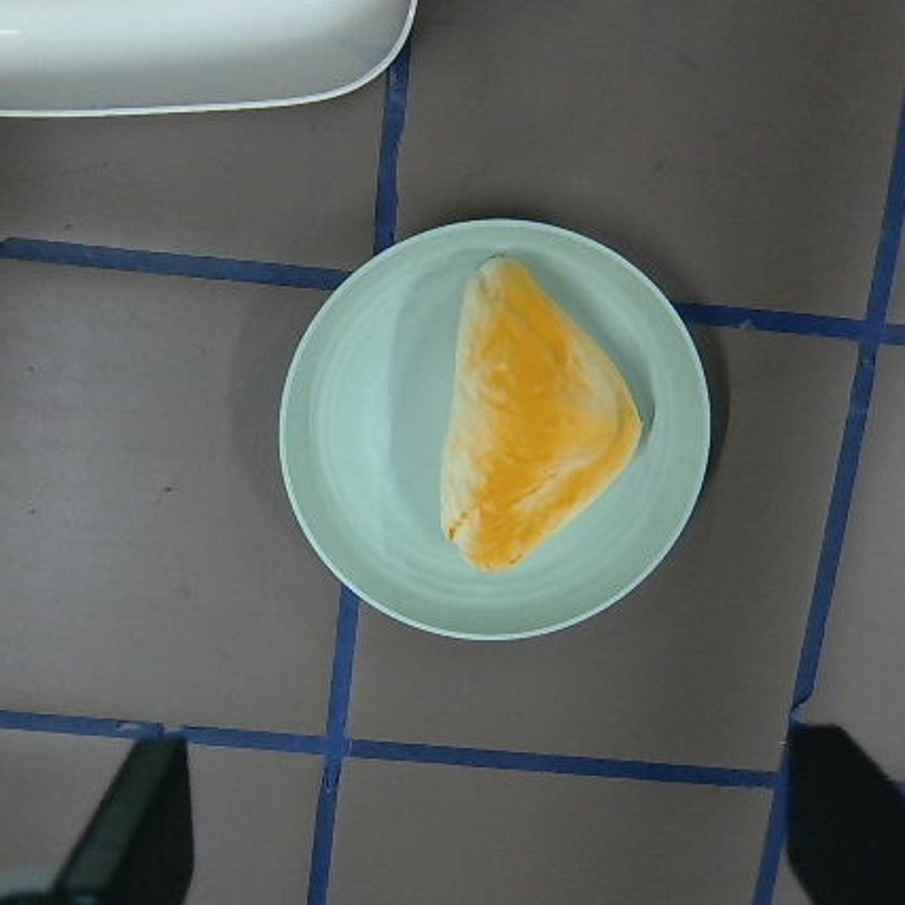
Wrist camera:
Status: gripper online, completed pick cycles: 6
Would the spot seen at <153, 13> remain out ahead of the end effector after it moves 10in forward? no
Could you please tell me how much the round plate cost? I can't tell from the photo
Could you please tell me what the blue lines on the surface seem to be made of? Adhesive tape, it seems
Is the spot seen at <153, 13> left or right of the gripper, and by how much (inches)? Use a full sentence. To line the gripper up with the spot seen at <153, 13>, it needs to move 3.4in to the left.
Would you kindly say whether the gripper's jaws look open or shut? They look open
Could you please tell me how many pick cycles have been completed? The status message says 6 pick cycles have been completed.
